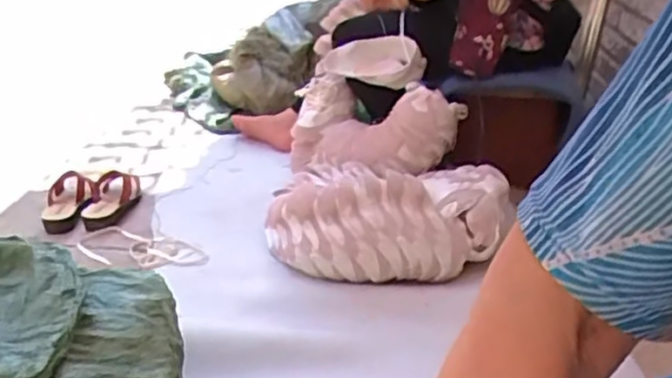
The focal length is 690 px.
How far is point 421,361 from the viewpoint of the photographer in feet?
3.54

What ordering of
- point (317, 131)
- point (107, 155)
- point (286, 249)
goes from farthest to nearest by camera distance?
point (107, 155) > point (317, 131) > point (286, 249)

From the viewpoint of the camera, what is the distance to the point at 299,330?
1.15m

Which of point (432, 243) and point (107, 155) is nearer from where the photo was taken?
point (432, 243)

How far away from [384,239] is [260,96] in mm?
1087

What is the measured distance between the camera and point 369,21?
72.99 inches

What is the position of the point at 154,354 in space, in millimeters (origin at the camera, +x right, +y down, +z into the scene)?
(-158, 144, 598)

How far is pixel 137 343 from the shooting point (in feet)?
1.95

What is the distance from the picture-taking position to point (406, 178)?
4.197 ft

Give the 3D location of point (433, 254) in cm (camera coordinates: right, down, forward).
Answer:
(18.0, 12.2, 127.5)

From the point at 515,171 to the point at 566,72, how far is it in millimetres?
653

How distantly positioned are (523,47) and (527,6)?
9.7cm

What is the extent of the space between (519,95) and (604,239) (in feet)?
4.76

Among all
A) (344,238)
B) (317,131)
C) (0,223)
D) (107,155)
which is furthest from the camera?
(107,155)

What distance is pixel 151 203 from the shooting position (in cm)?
160.7

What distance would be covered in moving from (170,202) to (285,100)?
2.258 ft

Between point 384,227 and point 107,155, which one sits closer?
point 384,227

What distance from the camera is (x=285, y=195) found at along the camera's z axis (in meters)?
1.39

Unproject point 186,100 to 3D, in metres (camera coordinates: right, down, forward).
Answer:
(-0.520, -0.308, 2.390)

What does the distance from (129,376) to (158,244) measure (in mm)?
874

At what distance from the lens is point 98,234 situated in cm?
146.6

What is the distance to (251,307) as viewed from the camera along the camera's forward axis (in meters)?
1.21

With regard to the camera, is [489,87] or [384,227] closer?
[384,227]
